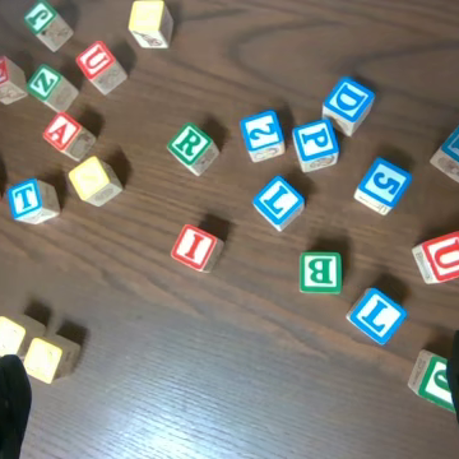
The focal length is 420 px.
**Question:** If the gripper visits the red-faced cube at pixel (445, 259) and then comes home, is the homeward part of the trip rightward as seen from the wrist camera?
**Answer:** No

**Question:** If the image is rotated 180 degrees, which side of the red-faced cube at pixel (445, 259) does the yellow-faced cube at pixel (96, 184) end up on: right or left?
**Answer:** Right

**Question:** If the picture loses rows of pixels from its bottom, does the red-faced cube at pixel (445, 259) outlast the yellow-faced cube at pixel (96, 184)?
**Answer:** No

